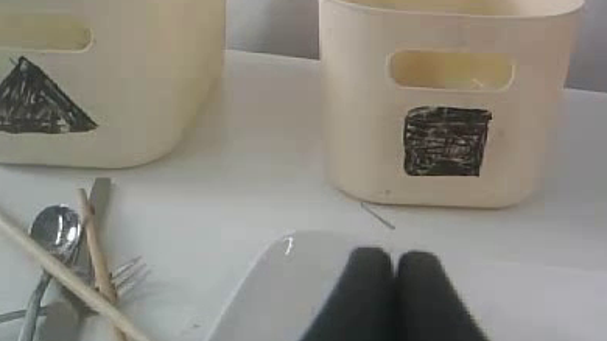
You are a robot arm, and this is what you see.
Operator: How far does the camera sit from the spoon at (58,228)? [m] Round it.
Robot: 0.50 m
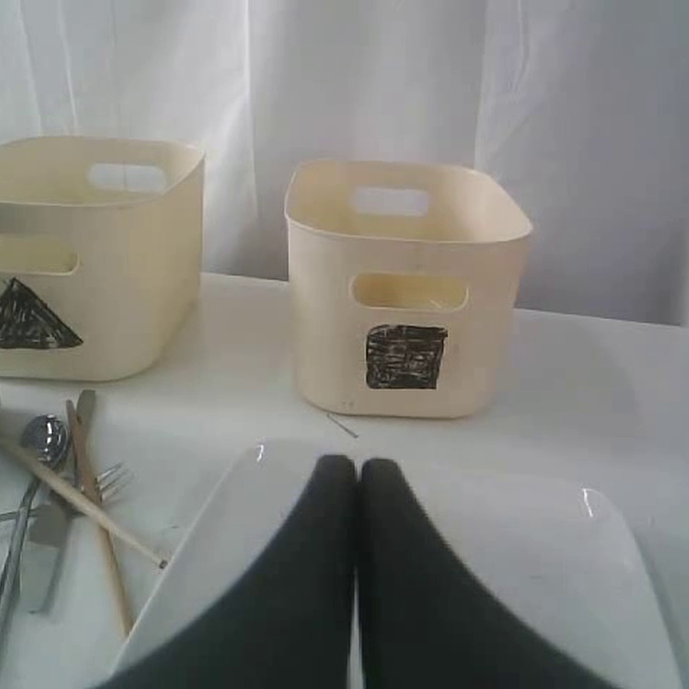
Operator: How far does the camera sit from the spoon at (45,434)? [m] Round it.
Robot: 0.50 m
